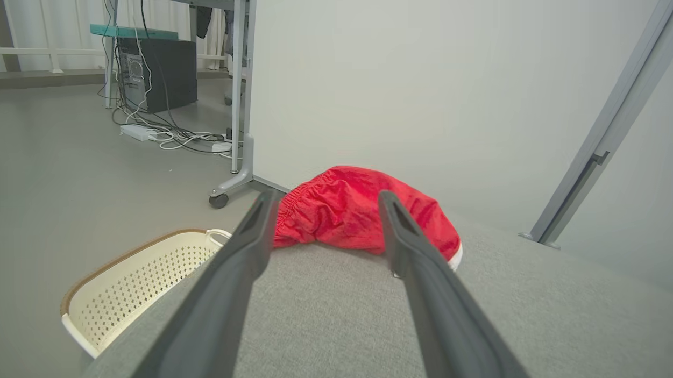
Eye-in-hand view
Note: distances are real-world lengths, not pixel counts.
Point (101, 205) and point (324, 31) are 0.987 meters apart.
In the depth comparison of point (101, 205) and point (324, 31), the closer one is point (324, 31).
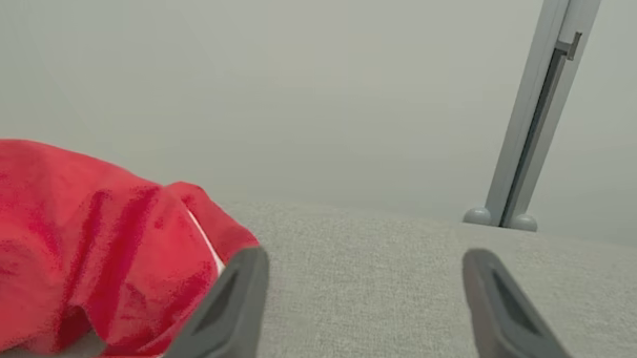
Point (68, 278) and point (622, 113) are 0.690 meters apart.
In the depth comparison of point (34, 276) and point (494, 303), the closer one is point (494, 303).
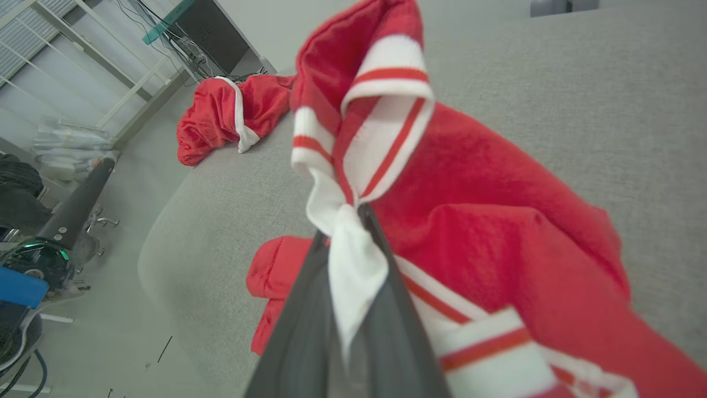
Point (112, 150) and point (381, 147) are 2.609 meters apart.
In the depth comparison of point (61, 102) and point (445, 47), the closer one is point (445, 47).
